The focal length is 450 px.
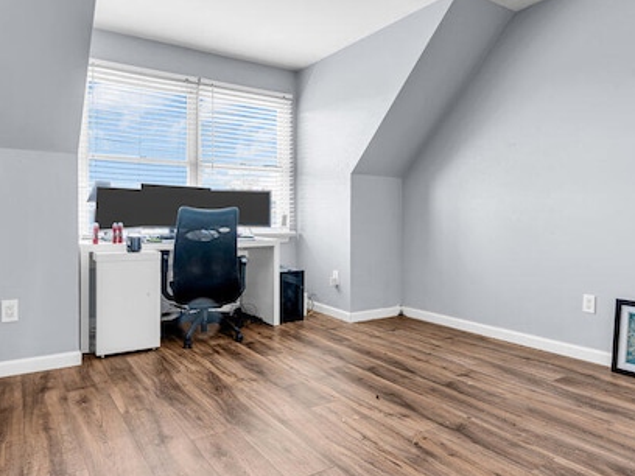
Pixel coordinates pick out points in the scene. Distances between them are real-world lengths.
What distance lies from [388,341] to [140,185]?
2256 millimetres

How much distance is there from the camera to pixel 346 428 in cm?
202

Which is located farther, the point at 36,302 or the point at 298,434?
the point at 36,302

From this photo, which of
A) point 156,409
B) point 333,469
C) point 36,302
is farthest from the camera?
point 36,302

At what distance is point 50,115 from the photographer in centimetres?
245

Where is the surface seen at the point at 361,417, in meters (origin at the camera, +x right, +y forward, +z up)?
(0.20, 2.12, -0.83)

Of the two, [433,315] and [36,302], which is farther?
[433,315]

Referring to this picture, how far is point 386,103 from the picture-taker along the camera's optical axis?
11.4ft

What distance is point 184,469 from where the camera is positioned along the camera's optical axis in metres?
1.68

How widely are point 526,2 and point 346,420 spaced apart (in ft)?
9.83

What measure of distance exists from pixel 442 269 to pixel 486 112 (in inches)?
52.0

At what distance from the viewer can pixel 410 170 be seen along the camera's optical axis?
4.12 meters

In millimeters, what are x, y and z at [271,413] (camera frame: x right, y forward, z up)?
(-219, 2160, -825)

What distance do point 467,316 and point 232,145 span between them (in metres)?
2.56

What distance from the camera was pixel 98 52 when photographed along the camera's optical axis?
11.3 ft

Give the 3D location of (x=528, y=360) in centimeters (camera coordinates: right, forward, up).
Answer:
(136, 298, -79)

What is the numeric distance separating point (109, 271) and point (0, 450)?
1.28m

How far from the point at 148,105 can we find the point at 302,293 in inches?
81.8

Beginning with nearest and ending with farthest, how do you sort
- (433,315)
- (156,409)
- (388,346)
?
(156,409)
(388,346)
(433,315)

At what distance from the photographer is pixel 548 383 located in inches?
102

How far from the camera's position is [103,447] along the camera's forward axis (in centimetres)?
182

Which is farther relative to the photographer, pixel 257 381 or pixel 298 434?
pixel 257 381

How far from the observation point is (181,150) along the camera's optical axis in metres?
3.92
